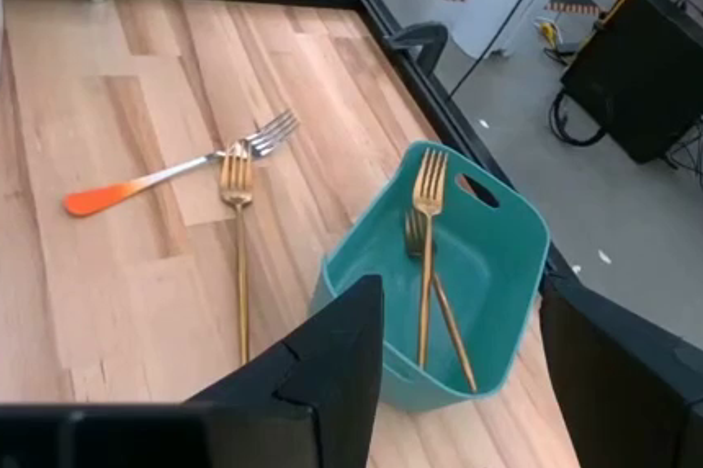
Input: If I put my fingers on the right side of the gold fork at x=234, y=180, from the camera's view, are they between the gold fork at x=234, y=180 and the utensil at x=85, y=202?
Output: no
Input: If I widen the canvas only on the side where the gold fork at x=234, y=180 lies relative to the gripper, do I extend the right or left edge?
Output: left
Input: Which side of the frame, right or left, holds the utensil at x=85, y=202?
Output: left
